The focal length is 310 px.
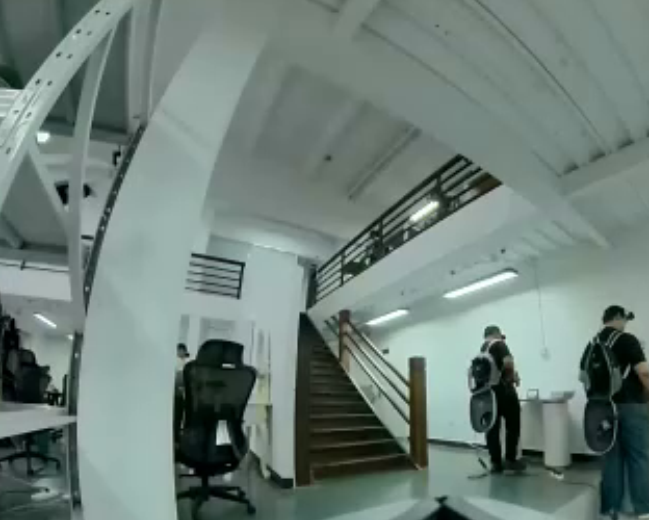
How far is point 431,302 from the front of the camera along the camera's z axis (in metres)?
5.029

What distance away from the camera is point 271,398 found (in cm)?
303.1

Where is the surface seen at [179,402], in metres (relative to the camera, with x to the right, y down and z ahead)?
(-1.048, 0.909, 2.065)

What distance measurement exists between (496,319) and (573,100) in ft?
9.903

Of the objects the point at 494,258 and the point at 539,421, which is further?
the point at 494,258

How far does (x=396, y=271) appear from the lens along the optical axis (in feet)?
13.799

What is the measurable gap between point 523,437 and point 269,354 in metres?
3.149

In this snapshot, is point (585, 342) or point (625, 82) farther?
point (585, 342)

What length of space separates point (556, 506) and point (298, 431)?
2226 mm

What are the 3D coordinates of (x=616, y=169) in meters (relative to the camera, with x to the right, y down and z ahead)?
(2.030, -0.833, 1.710)

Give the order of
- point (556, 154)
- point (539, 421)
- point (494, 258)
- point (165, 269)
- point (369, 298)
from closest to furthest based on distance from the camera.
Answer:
point (165, 269)
point (556, 154)
point (539, 421)
point (494, 258)
point (369, 298)

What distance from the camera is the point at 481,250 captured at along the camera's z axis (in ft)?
10.387

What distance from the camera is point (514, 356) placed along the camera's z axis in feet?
10.877

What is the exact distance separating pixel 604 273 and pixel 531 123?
6.939 ft

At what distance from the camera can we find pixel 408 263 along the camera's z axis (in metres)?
3.971

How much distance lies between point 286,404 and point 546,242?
3381 mm

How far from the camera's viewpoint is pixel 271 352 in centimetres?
332.7

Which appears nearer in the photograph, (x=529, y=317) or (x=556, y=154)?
(x=556, y=154)

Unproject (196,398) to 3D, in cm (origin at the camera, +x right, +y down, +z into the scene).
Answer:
(-84.0, 80.7, 188.5)

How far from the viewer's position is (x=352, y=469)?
2.685 metres

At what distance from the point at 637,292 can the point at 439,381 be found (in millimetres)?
3087

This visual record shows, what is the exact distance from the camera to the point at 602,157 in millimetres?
1847

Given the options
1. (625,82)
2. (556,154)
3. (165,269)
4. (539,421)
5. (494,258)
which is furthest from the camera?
(494,258)
